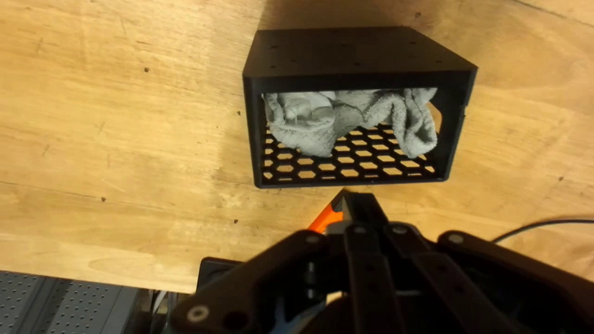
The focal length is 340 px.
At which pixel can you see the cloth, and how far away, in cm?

308,122, 24.3 centimeters

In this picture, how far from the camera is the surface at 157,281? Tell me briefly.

Close to 47.7 centimeters.

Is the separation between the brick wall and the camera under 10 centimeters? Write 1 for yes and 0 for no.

I don't see a brick wall.

